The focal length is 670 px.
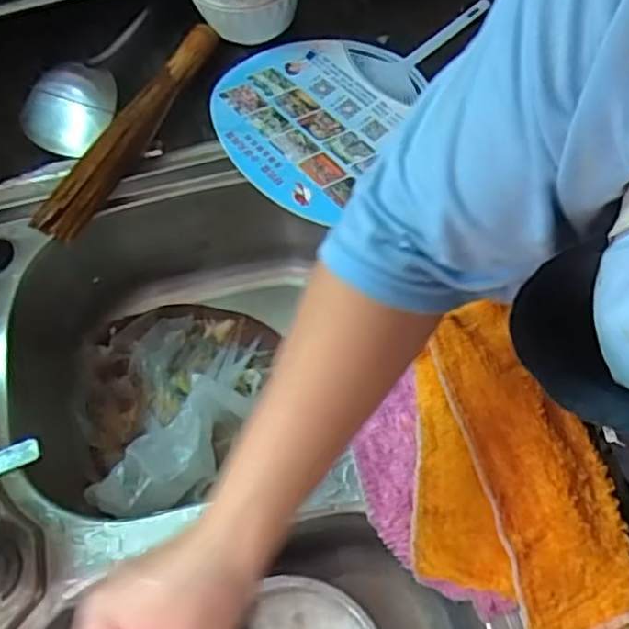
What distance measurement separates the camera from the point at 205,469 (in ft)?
2.07

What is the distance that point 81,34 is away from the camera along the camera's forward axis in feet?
2.28

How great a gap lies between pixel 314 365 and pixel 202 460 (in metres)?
0.30

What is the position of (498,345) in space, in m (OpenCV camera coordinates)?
(0.141, 0.024, 0.509)

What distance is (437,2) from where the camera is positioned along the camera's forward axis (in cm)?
71.8

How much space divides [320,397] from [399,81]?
1.343ft

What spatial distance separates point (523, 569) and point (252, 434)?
216 mm

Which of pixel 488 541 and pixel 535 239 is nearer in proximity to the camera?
pixel 535 239

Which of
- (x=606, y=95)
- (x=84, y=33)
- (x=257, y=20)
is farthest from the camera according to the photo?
(x=84, y=33)

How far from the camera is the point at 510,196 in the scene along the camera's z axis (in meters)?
0.29

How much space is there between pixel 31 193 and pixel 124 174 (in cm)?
8.5

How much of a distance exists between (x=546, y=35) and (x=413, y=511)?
36.9cm

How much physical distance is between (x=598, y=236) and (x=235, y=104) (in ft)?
1.44

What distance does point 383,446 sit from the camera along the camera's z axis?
0.53 metres

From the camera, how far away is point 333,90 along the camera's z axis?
0.65 meters

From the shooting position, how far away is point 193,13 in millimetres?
697

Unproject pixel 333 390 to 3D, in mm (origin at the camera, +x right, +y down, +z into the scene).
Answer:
(11, 42, 376)

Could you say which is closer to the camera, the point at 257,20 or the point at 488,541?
the point at 488,541

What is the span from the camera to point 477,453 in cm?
49.0

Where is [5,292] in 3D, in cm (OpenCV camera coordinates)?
(-27.5, -2.1, 62.1)

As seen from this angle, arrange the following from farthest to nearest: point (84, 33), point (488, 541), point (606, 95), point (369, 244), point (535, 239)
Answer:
point (84, 33), point (488, 541), point (369, 244), point (535, 239), point (606, 95)

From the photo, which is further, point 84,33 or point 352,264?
point 84,33

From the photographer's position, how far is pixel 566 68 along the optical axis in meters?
0.23
